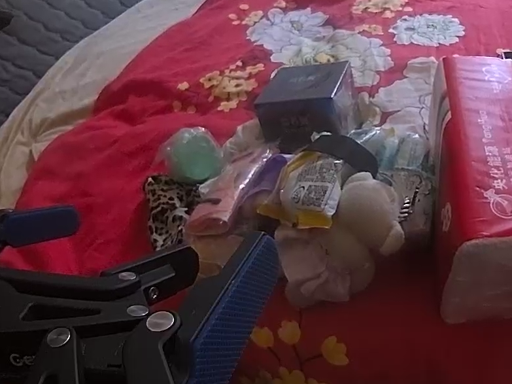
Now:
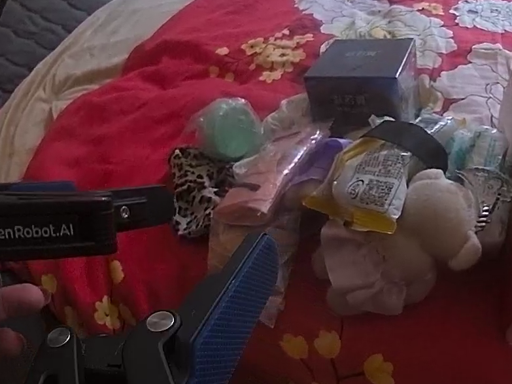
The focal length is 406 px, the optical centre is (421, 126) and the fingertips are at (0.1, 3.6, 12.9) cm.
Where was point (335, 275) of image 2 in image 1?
[289, 271]
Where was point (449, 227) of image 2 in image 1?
[375, 219]
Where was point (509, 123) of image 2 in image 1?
[432, 128]
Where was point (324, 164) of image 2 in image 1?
[272, 177]
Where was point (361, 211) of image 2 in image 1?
[303, 212]
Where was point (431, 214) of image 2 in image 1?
[359, 209]
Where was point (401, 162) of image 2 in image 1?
[334, 168]
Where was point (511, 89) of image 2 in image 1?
[432, 98]
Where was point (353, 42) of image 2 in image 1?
[297, 69]
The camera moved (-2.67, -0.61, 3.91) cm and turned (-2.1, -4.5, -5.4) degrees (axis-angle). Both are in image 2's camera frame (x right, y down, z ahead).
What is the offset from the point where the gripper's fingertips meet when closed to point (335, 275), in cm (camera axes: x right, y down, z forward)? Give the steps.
In image 1: (289, 271)
Lens distortion: too large to triangulate
Depth ~ 21.2 cm
Right of the camera ~ -4.8 cm
Down from the camera ~ 8.3 cm
From the fingertips = (right, down, depth) - fingertips = (-4.8, 8.3, 21.2) - (0.1, 3.6, 12.9) = (-4.9, 4.7, 8.3) cm
If I closed now, would that point be between the fingertips? no
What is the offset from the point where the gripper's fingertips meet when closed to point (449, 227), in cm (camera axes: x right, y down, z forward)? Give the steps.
In image 1: (375, 219)
Lens distortion: small
With the camera's turn undone = (375, 219) rotated by (2.1, 4.5, 5.4) degrees = (400, 200)
Shift in x = 400 - 449 = -49 px
Pixels from centre = 400 - 421 = -21 px
Depth = (focal length * move right - pixels from centre * move ahead) / shift = (406 * (-2.67) - (-21) * 3.91) / (-49) = (-1084.02 - (-82.11)) / (-49) = -1001.91 / (-49) = 20.4 cm
Right of the camera = (x - centre x) * depth / focal length = (449 - 421) * 20.4 / 406 = 1.4 cm
Down from the camera = (y - centre y) * depth / focal length = (227 - 126) * 20.4 / 406 = 5.1 cm
From the fingertips = (right, down, depth) - fingertips = (1.4, 5.1, 20.4) - (0.1, 3.6, 12.9) = (1.3, 1.5, 7.5) cm
If I closed now, would that point be between the fingertips? no
